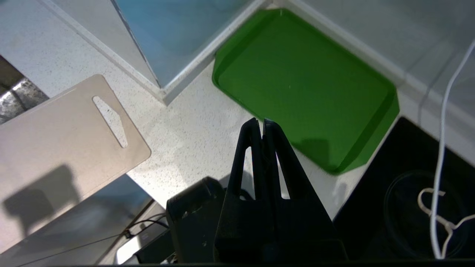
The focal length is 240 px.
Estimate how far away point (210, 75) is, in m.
0.606
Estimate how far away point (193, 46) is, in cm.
52.1
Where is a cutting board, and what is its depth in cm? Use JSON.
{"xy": [65, 157], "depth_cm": 52.1}
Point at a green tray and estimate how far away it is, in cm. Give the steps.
Pixel: (286, 71)
Opposite edges: (235, 33), (379, 142)
Apparent size = sqrt((379 - 235)^2 + (142 - 33)^2) = 181 px
Real size: about 43.1 cm
Distance = focal length * real size / apparent size = 240 * 43.1 / 181 = 57.1 cm
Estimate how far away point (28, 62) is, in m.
0.578
